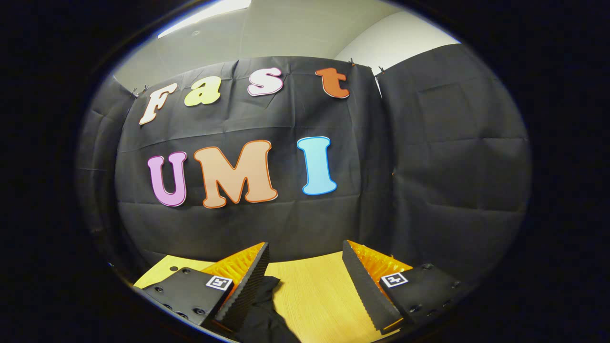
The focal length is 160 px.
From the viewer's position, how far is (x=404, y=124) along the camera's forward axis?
0.741 metres

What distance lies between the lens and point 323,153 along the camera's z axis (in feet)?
2.431

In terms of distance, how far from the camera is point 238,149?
647 mm

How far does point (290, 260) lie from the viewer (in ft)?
2.341

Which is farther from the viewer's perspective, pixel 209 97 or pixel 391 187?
pixel 391 187

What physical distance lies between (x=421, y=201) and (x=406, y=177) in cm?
19.3

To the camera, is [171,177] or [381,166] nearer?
[171,177]

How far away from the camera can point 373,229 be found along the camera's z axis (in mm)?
829

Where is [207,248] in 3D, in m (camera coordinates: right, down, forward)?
(-0.476, 0.354, 0.626)

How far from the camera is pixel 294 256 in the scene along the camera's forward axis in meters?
0.717

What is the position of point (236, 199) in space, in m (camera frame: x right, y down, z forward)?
(-0.289, 0.064, 0.652)

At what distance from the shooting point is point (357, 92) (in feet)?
2.536

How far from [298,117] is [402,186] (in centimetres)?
76.4

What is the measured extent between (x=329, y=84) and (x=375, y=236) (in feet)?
3.529

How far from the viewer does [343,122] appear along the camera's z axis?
0.768 metres

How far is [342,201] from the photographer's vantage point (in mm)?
760

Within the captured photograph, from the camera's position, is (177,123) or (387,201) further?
(387,201)

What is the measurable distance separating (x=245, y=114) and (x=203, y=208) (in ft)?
1.778

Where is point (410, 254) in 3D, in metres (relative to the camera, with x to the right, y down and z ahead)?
(0.706, 0.503, 0.746)

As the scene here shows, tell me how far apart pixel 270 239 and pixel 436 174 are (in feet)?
3.067

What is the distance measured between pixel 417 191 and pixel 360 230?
42.8 centimetres
